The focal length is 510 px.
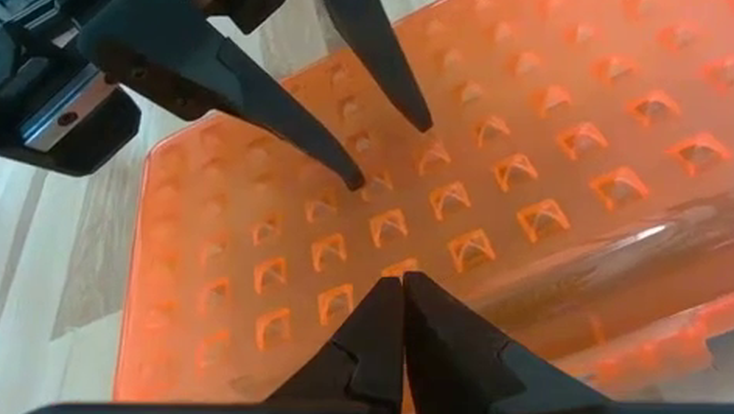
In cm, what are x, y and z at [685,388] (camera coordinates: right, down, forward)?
(7.3, 4.2, 11.7)

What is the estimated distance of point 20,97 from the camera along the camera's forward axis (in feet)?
0.454

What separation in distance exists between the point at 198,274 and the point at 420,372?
7.9cm

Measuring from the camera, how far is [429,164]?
0.448 ft

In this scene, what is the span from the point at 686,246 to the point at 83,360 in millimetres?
213

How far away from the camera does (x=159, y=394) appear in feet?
0.412

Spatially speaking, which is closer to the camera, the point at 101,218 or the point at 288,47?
the point at 101,218

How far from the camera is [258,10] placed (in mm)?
171

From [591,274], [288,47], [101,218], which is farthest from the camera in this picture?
[288,47]

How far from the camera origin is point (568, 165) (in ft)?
0.397

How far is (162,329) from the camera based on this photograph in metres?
0.135

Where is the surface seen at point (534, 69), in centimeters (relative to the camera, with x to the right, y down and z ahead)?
(4.6, -3.8, 14.0)

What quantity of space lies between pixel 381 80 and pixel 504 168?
0.138 feet

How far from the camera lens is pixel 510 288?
112mm

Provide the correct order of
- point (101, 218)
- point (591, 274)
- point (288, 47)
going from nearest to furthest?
point (591, 274)
point (101, 218)
point (288, 47)

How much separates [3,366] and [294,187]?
0.562ft

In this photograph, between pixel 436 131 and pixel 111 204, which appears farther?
pixel 111 204

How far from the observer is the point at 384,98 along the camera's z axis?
15.8 centimetres

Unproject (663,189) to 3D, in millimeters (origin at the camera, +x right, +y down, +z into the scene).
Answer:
(65, -4, 112)

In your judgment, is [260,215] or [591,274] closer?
[591,274]

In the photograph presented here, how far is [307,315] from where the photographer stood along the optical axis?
0.409 ft

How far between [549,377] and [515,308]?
48 millimetres

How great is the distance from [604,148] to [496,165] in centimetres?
2.5
